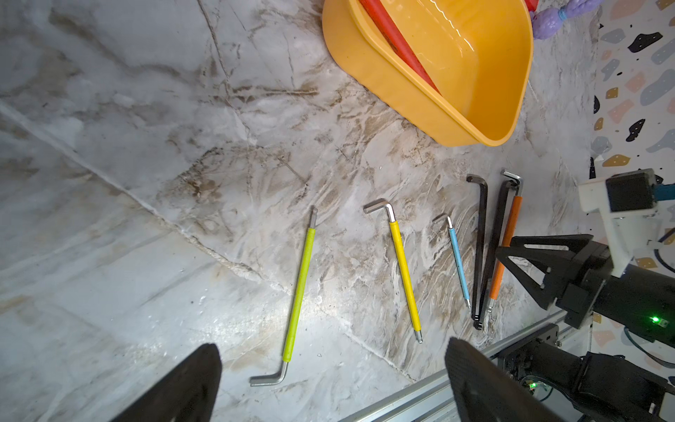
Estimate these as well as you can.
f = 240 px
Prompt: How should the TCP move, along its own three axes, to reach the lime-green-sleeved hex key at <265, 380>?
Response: 63 mm left / 137 mm down / 72 mm forward

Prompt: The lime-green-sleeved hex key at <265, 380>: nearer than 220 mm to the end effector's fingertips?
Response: Yes

